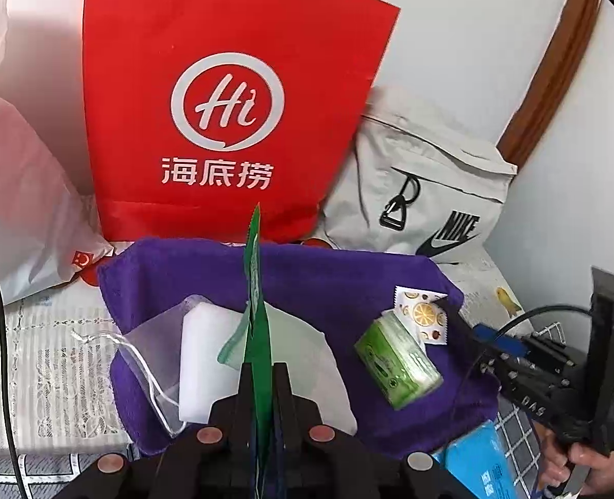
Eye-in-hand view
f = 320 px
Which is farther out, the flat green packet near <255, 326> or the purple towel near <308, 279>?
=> The purple towel is deeper.
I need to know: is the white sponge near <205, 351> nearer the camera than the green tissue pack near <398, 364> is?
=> Yep
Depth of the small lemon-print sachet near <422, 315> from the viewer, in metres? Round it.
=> It's about 0.33m away.
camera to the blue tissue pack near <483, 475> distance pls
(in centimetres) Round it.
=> Its depth is about 18cm.
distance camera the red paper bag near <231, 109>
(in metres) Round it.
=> The camera is 0.22m from the red paper bag near <231, 109>.
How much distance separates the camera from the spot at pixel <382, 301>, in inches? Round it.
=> Estimated at 14in.
